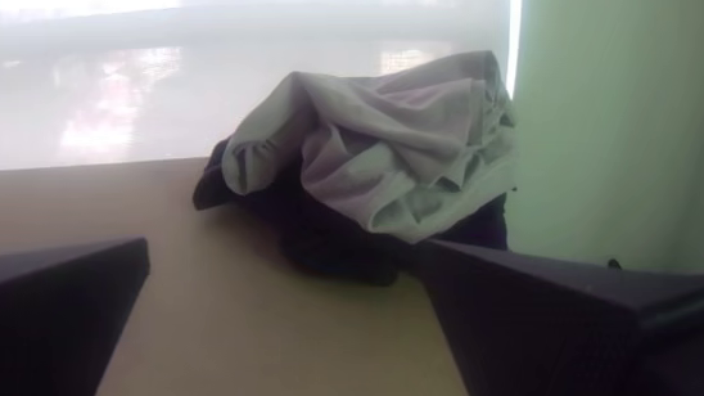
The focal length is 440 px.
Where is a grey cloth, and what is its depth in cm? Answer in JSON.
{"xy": [400, 138], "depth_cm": 29.3}
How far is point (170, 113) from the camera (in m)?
0.650
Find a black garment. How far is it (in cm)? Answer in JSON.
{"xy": [326, 244], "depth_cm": 29.7}
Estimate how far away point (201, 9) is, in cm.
61.5
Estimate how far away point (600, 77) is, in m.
0.792
